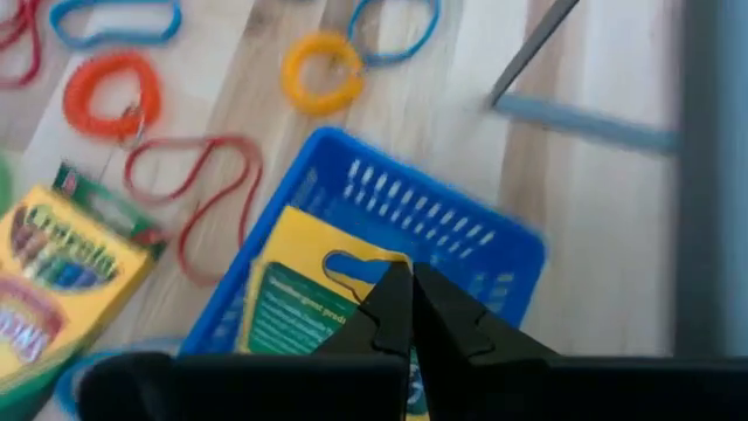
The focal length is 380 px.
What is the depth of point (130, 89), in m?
0.218
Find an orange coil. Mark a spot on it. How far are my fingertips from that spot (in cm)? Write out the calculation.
Where the fingertips would meet: at (411, 277), depth ≈ 10.9 cm
Orange coil: at (120, 128), depth ≈ 21.0 cm
Forward = object depth - fingertip depth = 21.0 - 10.9 = 10.1 cm
Right of the fingertips ≈ -15.2 cm
Down from the fingertips ≈ -6.6 cm
Distance = √(forward² + right² + down²) = √(10.1² + (-15.2)² + (-6.6)²) = 19.4 cm
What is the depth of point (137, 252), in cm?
18.9
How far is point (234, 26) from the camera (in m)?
0.234
